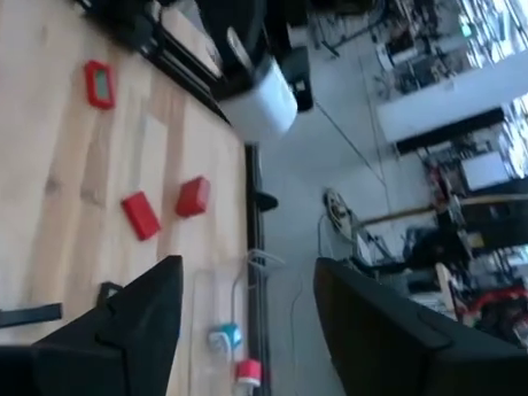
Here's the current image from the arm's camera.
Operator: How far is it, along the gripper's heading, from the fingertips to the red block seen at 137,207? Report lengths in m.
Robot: 0.378 m.
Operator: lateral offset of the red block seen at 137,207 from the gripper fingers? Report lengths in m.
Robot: Left: 0.118 m.
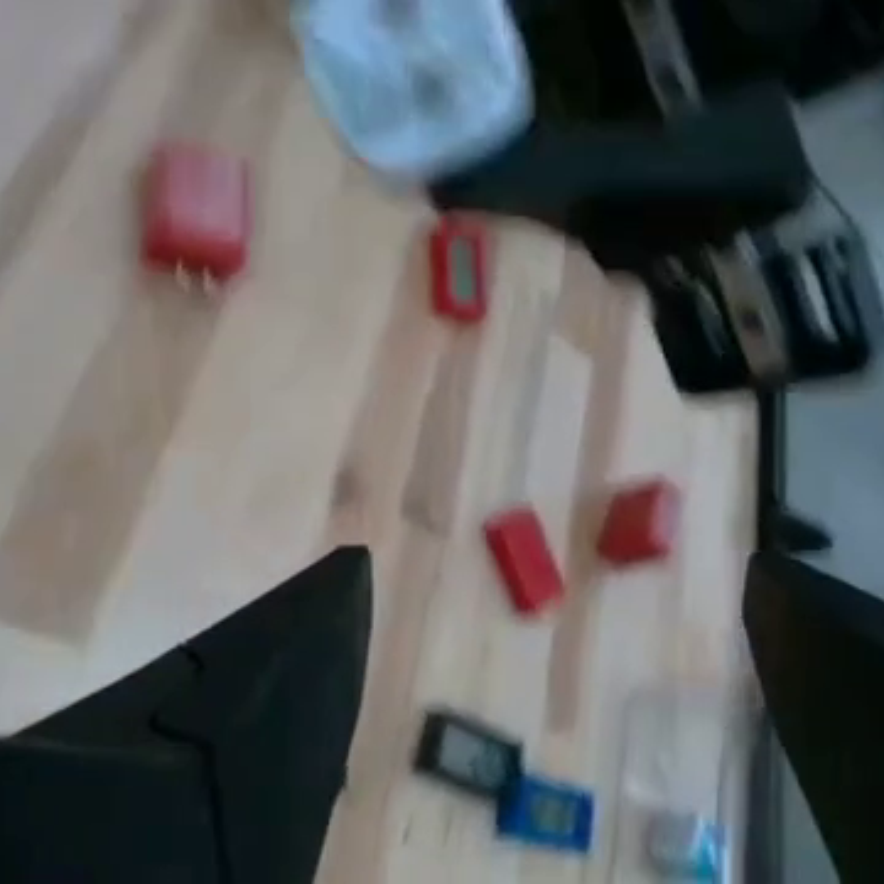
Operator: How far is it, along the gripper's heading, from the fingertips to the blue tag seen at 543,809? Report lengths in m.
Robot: 0.255 m.
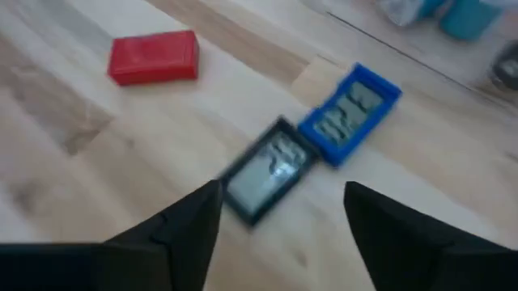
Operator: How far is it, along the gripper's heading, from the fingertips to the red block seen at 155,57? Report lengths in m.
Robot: 0.108 m.
